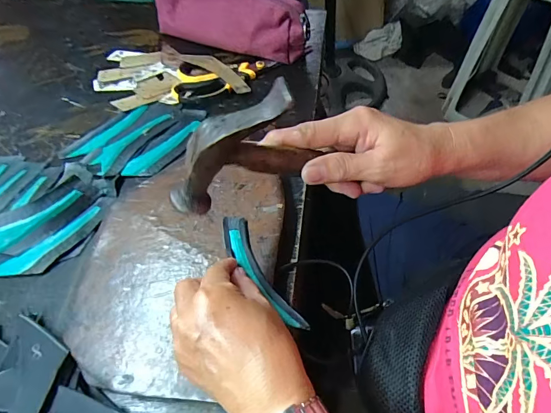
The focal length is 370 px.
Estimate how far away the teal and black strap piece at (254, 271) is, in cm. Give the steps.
Edges: (226, 217), (293, 328)
Actual size ≈ 11.6 cm
Size in the image = √((293 − 226)² + (328 − 217)²) = 130 px
Distance = focal length × actual size ÷ size in the image = 370 × 11.6 ÷ 130 = 33.0 cm
